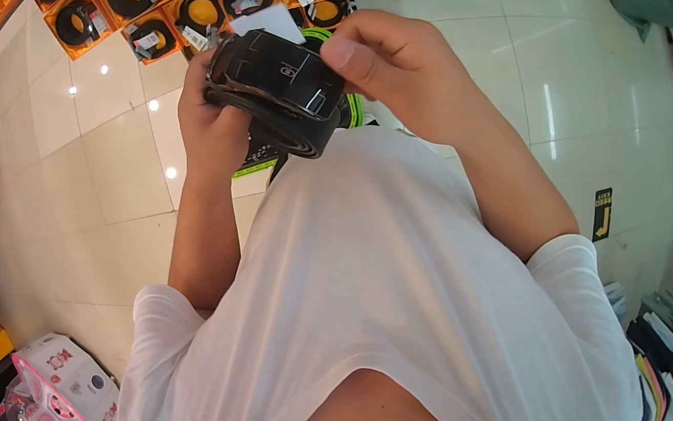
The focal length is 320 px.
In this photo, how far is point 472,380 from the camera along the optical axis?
0.148 metres

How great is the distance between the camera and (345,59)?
161 millimetres

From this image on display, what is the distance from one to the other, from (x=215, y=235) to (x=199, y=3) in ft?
2.256

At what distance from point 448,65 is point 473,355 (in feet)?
0.567

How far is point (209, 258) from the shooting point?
31.4cm

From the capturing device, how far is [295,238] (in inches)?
9.98

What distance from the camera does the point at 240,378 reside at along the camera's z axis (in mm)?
175

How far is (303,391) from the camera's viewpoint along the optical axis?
0.538 feet

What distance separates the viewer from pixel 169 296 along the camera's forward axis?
274 millimetres

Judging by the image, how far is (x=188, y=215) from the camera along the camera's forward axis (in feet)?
0.953

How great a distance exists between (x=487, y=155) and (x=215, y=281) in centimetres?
30.0

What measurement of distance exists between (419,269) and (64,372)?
3126mm

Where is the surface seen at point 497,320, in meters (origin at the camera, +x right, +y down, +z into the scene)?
(0.105, 0.070, 0.174)

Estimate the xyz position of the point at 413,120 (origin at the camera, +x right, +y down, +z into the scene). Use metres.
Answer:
(0.047, -0.054, 0.181)

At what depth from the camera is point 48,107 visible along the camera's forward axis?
54.40 inches

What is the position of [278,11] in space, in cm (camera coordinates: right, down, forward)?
(-4.9, -18.4, 24.5)

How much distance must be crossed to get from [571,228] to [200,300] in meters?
0.412
